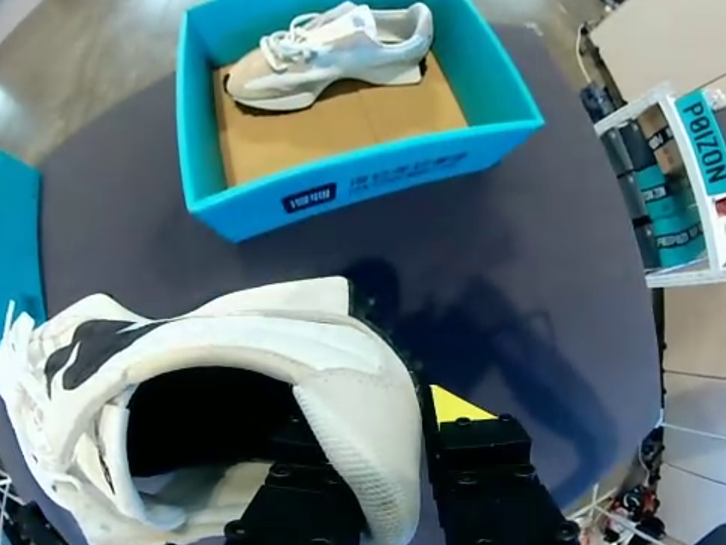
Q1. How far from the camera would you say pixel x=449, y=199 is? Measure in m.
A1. ~0.409 m.

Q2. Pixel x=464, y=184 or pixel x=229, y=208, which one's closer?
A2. Pixel x=229, y=208.

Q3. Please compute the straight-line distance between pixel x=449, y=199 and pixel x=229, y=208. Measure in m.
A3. ~0.283 m.

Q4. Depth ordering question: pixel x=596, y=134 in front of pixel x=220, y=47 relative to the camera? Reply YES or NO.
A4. NO.

